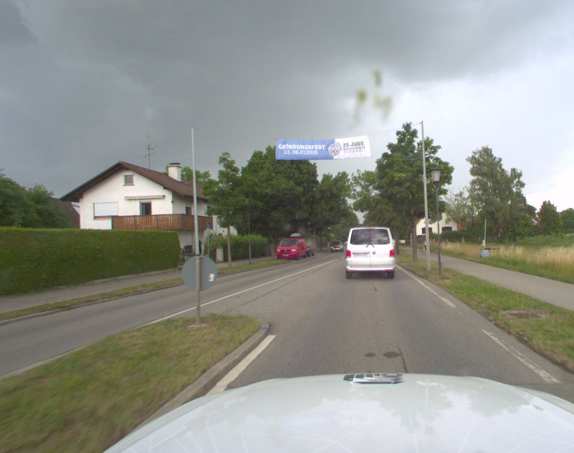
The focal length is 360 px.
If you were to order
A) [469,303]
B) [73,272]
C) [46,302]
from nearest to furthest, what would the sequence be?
[469,303] < [46,302] < [73,272]

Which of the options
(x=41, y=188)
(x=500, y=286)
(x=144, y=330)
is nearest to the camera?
(x=144, y=330)

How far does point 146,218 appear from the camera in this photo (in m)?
32.5

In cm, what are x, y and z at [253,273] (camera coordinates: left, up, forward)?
(151, -240, 1930)

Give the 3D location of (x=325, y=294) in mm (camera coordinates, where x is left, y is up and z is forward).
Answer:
(-1117, -1862, 9972)

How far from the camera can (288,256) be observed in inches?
1226

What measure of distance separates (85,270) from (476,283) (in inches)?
570

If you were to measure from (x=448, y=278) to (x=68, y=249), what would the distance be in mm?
13507

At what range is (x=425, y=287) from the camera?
10.3m

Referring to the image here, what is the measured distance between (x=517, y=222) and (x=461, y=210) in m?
9.65

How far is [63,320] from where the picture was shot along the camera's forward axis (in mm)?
9138

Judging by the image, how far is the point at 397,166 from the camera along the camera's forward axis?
19.2 m

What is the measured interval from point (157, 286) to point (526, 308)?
485 inches

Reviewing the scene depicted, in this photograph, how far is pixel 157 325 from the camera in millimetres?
6752

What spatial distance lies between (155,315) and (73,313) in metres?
2.70

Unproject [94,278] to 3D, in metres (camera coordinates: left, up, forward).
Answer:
(7.42, -2.13, 16.71)

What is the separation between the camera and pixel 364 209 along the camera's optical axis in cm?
3272

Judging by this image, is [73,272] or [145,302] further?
[73,272]

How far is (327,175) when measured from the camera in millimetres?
46642

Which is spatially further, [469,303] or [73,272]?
[73,272]

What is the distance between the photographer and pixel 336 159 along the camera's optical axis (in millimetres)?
16861

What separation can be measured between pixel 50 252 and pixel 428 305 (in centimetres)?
1263
